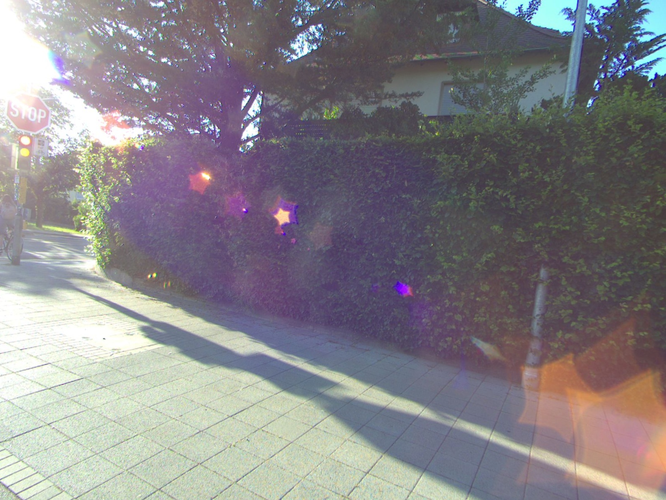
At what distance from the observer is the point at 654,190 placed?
424 centimetres

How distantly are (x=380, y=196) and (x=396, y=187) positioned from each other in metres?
0.28

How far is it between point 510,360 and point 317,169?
3661mm

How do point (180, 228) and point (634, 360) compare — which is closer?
point (634, 360)

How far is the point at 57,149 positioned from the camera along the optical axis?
34655 millimetres

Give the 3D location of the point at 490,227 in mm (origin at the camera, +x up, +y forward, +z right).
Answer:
(259, 4983, 1896)

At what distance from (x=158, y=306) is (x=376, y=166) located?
14.0ft

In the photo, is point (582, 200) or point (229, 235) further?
point (229, 235)

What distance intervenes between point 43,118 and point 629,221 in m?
12.0

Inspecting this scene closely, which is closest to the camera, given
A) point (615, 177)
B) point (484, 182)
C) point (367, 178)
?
point (615, 177)

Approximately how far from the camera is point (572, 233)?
15.3 feet

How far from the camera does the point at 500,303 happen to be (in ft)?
16.5

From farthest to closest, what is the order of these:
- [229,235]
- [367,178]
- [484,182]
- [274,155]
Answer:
[229,235] → [274,155] → [367,178] → [484,182]

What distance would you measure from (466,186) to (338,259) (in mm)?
2038

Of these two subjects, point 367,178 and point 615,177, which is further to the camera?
point 367,178

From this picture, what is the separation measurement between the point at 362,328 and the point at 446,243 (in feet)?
5.55

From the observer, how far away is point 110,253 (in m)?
8.91

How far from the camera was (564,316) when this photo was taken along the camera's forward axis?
15.0ft

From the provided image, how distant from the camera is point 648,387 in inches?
172

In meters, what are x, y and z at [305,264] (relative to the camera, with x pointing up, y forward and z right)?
(-0.22, 6.31, -0.42)

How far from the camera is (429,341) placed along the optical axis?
5465mm

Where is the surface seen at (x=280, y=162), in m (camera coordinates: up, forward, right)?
(1.32, 6.46, -0.82)

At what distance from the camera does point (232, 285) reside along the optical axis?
729cm
